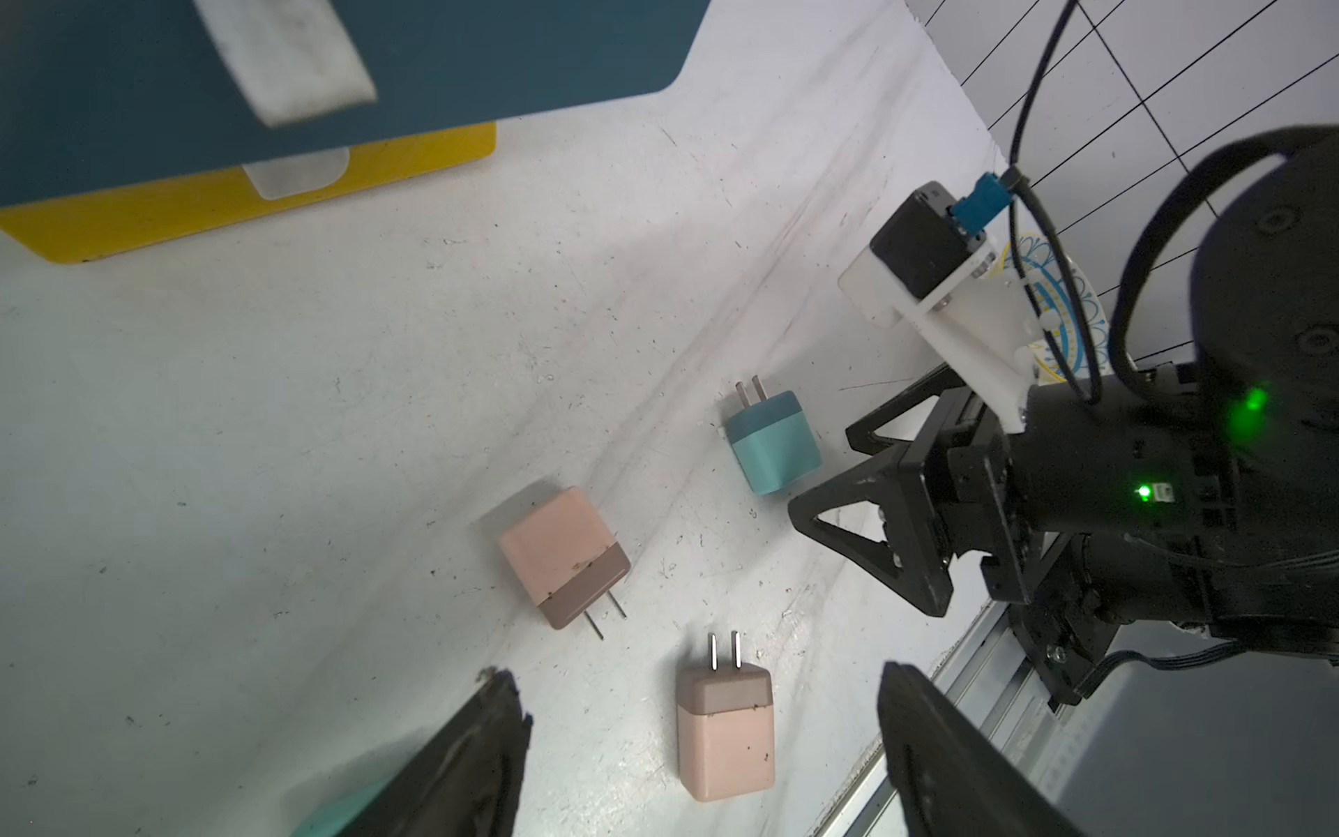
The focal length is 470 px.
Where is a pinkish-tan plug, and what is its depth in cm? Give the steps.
Position in the image: (727, 734)
Edges: (678, 718), (772, 714)
Size in pixels = √((772 - 678)² + (718 - 714)²) = 94 px
True size ≈ 4.3 cm
Distance = focal length × true size / size in pixels = 470 × 4.3 / 94 = 21.5 cm
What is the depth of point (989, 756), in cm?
6.8
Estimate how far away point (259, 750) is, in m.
0.17
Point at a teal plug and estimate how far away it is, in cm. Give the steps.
Position in the image: (769, 434)
Edges: (732, 448), (803, 414)
Size in pixels = √((803 - 732)² + (448 - 414)²) = 79 px
True size ≈ 4.3 cm
Distance = focal length × true size / size in pixels = 470 × 4.3 / 79 = 25.6 cm
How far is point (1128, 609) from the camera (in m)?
0.33
